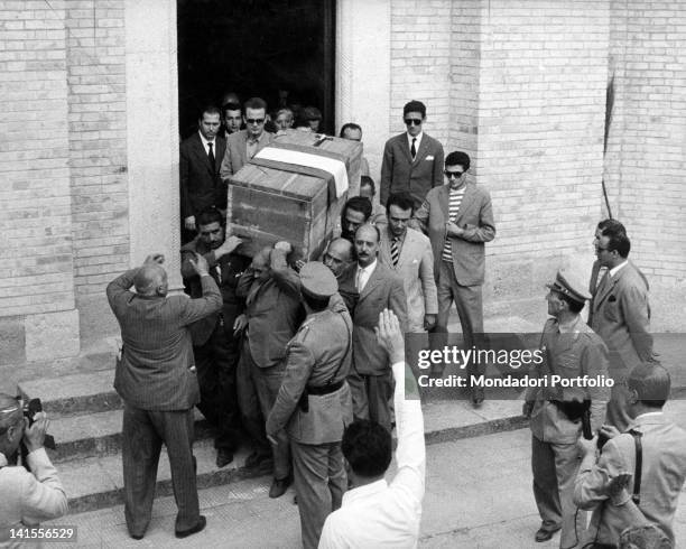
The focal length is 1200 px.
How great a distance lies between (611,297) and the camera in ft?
29.3

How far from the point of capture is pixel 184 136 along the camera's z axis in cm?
1171

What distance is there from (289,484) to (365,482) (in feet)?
12.1

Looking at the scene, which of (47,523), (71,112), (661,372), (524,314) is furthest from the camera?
(524,314)

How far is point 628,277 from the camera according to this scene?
8828 mm

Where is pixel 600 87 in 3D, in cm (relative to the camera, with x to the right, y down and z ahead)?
(266, -193, 1238)

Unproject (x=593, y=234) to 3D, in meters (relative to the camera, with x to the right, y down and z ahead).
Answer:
(2.66, -0.42, 12.68)

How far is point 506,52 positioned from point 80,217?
4.48 m

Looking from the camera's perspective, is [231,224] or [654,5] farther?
[654,5]

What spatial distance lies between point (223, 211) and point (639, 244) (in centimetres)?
546

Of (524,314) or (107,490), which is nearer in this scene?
(107,490)

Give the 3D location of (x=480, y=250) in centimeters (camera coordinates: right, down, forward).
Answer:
(118, -21, 1026)

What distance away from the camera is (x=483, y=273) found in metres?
10.3

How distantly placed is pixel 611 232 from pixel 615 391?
1.24m

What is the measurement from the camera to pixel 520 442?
391 inches

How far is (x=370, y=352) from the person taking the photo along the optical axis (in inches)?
343

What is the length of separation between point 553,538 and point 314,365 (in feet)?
7.25

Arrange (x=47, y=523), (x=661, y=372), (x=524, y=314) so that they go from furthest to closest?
(x=524, y=314) → (x=47, y=523) → (x=661, y=372)

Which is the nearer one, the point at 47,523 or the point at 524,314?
the point at 47,523

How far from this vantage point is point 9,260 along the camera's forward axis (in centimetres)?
959

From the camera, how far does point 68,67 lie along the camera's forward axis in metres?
10.0

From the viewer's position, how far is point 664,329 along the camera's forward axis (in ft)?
43.5

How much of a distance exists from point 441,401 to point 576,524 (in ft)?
9.26
